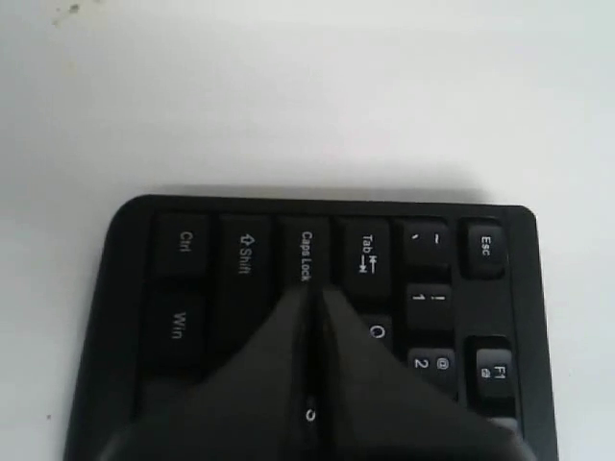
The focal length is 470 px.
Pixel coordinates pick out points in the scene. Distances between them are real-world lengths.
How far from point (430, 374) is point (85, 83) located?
158 mm

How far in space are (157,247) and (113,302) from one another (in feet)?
0.068

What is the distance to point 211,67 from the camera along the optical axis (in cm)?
18.3

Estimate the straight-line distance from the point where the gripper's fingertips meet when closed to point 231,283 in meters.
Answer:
0.037

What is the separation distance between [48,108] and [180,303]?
0.091 metres

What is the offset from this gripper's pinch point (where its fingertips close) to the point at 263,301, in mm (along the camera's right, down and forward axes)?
(-15, -6, 24)

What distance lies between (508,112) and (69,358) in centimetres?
18.2

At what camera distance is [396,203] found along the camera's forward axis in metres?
0.158

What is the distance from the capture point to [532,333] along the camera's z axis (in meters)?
0.150

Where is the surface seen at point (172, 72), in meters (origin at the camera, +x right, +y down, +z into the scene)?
(-0.051, -0.053, 0.181)

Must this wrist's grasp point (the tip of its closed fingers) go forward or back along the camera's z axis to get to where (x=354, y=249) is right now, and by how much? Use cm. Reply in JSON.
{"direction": "forward", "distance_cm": 2.9}

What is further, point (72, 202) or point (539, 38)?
point (539, 38)

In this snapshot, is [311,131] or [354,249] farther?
[311,131]

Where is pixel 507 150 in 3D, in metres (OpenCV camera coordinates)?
(0.078, -0.024, 0.184)

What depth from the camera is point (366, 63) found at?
0.618ft

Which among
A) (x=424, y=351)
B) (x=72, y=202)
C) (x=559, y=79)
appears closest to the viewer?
(x=424, y=351)

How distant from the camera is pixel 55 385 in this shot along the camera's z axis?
0.504 ft

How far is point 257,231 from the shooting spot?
149 mm

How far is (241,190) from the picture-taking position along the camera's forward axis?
0.569ft

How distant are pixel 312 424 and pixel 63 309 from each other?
9.0cm

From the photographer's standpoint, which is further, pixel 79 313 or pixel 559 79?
pixel 559 79

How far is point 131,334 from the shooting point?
143 mm

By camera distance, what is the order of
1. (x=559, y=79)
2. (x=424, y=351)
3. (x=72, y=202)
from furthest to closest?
(x=559, y=79) > (x=72, y=202) > (x=424, y=351)

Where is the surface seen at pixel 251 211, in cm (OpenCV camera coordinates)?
(-1.8, 0.0, 15.3)

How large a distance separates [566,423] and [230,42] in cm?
18.4

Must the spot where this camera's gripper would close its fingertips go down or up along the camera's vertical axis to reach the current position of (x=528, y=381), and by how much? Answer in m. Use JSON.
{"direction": "down", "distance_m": 0.018}

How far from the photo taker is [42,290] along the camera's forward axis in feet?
0.525
